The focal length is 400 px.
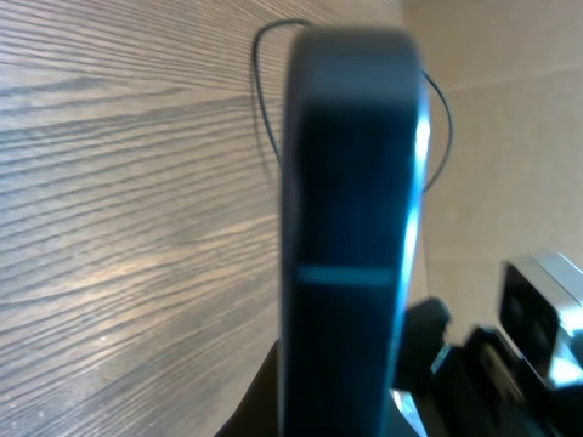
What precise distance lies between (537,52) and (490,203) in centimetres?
30.5

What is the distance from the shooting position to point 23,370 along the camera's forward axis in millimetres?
214

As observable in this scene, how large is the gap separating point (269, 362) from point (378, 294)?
0.128ft

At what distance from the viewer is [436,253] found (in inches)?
36.51

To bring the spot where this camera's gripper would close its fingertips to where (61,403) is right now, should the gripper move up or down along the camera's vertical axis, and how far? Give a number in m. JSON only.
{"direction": "down", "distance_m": 0.072}

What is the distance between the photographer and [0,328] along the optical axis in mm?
206

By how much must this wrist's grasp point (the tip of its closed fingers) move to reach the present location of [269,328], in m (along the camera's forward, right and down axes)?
(0.303, -0.025, 0.077)

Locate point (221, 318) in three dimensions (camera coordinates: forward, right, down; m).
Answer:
(0.341, -0.060, 0.086)

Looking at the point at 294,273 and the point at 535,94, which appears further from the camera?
the point at 535,94

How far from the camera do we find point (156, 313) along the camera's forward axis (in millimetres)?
285

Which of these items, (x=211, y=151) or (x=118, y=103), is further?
(x=211, y=151)

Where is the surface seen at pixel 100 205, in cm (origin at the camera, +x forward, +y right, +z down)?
(25.4, -12.1, -0.8)

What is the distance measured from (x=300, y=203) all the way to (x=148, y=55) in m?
0.29

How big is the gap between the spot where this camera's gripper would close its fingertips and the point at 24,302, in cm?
19.0

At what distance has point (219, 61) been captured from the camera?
13.92 inches

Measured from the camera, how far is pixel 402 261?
46 millimetres

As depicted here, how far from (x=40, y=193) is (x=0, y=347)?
0.08 meters

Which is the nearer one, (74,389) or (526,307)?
(526,307)

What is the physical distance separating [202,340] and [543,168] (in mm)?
754

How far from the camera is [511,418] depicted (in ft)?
0.56

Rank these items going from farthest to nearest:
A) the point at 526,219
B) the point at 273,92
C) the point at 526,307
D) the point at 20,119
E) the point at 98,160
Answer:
the point at 526,219 → the point at 273,92 → the point at 98,160 → the point at 20,119 → the point at 526,307

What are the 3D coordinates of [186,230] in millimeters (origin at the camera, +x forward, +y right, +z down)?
(313, -82, 9)

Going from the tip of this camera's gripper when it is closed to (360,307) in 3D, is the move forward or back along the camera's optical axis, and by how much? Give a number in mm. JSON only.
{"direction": "back", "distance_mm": 47}

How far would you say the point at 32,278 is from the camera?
0.719 feet

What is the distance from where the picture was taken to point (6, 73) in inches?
8.41

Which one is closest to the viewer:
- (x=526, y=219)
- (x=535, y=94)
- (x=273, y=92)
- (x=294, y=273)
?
(x=294, y=273)

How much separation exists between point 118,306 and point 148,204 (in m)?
0.07
